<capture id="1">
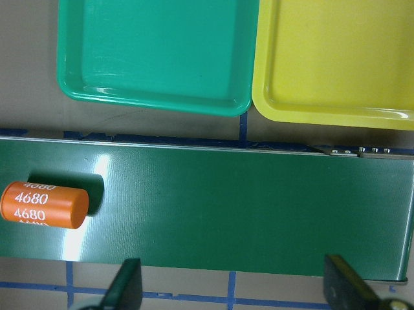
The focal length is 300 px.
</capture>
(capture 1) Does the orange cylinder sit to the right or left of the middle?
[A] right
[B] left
B
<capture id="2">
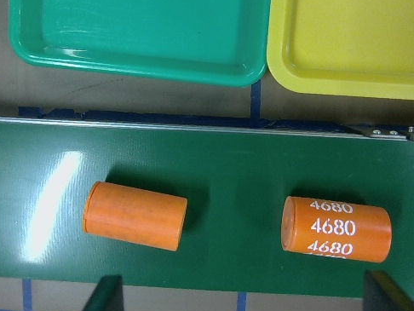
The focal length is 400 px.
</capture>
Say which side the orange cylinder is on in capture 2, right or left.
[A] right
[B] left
A
